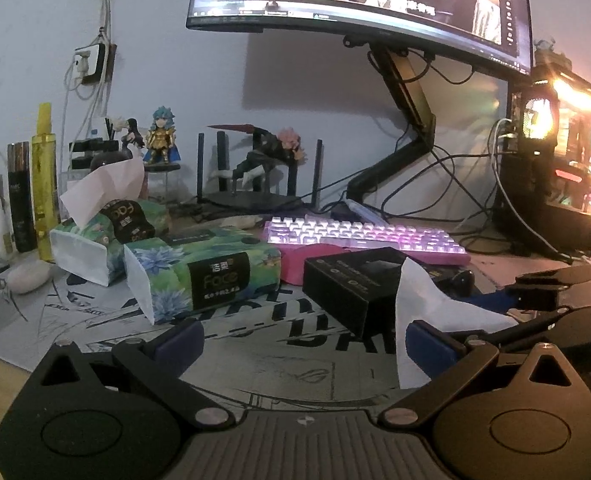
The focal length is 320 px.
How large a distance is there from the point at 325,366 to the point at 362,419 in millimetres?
178

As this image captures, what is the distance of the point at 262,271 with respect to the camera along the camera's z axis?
303 millimetres

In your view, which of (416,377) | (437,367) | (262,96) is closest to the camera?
(437,367)

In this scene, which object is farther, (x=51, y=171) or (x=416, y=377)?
(x=51, y=171)

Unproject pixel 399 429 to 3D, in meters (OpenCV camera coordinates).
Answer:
(0.021, 0.038, 0.053)

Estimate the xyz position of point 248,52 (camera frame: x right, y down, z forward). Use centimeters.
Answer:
(-11.4, -43.8, 65.1)

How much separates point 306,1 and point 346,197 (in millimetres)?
451

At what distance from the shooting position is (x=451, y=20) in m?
0.39

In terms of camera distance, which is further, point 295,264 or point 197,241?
point 295,264

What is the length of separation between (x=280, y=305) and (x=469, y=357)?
0.788ft

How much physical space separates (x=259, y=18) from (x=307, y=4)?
2.91 inches

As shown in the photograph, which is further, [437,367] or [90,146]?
[90,146]

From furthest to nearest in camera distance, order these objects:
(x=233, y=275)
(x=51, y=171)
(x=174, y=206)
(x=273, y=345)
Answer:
1. (x=174, y=206)
2. (x=51, y=171)
3. (x=233, y=275)
4. (x=273, y=345)

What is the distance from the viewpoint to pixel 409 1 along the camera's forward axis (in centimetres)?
37.9

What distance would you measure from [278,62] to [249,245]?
54.3 centimetres

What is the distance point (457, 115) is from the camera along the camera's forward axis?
68.2 cm

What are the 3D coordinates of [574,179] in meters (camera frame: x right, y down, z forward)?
(0.692, -0.158, 0.556)

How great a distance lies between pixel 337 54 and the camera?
650mm

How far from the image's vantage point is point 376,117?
0.69 metres

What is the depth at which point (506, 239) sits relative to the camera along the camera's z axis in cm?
61.8

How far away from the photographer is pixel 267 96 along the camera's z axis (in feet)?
2.25

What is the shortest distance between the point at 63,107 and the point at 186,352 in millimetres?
908

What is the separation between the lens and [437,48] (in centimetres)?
40.7
